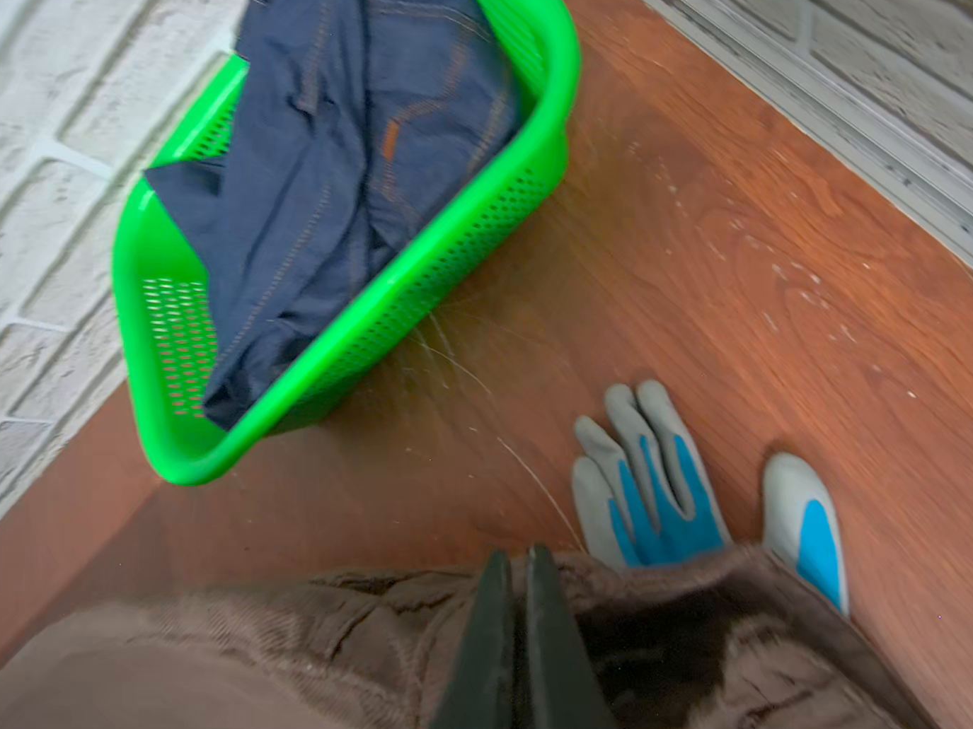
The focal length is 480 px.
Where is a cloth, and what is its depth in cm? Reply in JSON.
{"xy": [378, 100], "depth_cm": 34.5}
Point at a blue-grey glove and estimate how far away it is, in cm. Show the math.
Pixel: (647, 506)
Endpoints: (574, 501), (698, 454)
Apparent span = √((698 - 574)² + (501 - 454)²) = 133 px
Physical span ≈ 7.4 cm
Depth = focal length × physical span / apparent span = 480 × 7.4 / 133 = 26.7 cm
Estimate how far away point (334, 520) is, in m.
0.365
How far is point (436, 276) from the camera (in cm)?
31.0
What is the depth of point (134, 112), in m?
0.374
